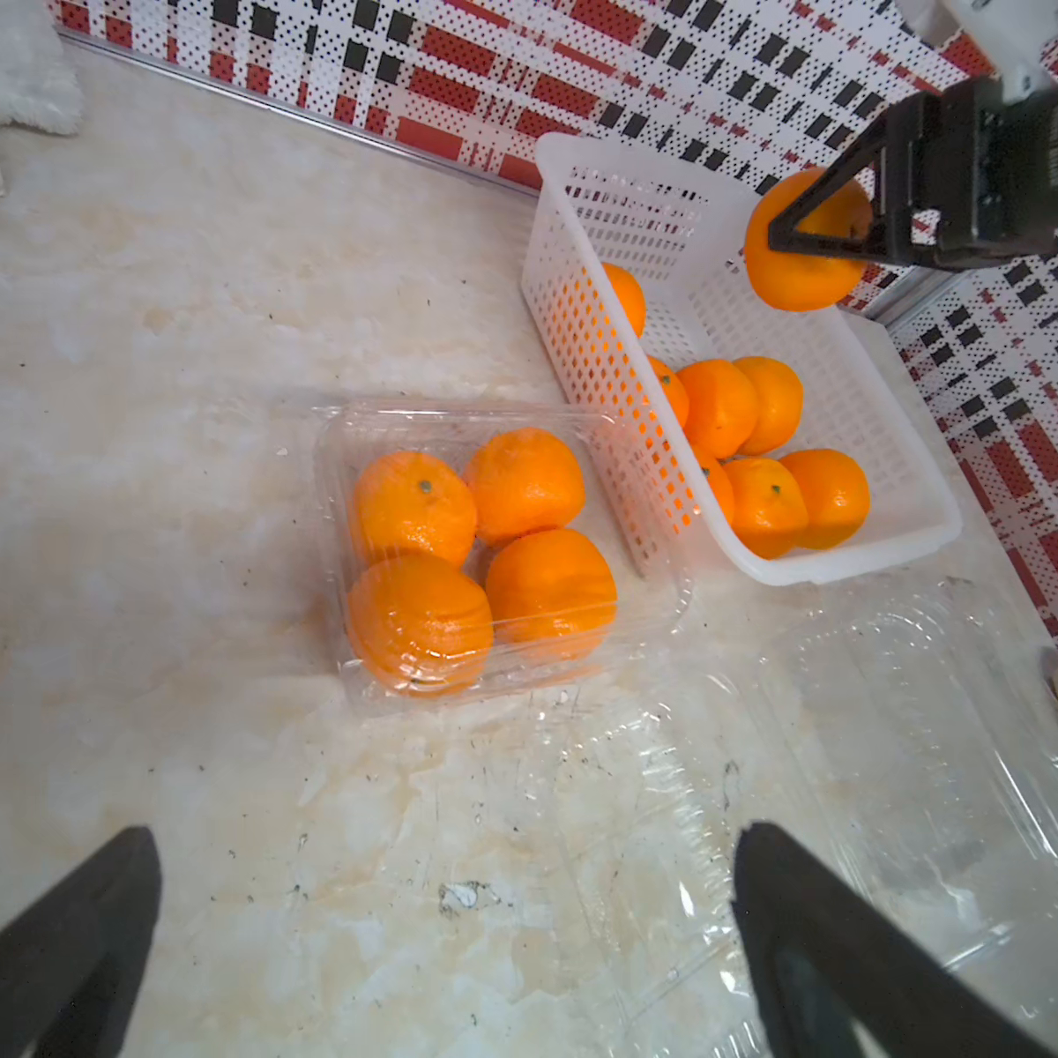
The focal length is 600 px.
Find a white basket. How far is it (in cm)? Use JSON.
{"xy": [639, 211], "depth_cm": 51.9}
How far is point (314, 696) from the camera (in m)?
0.304
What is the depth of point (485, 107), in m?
0.576
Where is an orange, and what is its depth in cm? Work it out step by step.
Position in the image: (827, 472)
Endpoints: (805, 501), (869, 488)
Span in pixels = √((869 − 805)² + (501 − 488)²) = 65 px
Real span ≈ 4.9 cm
Depth = focal length × real span / span in pixels = 600 × 4.9 / 65 = 45.2 cm
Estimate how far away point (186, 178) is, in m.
0.425
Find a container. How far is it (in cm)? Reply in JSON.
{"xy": [368, 431], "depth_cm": 39.2}
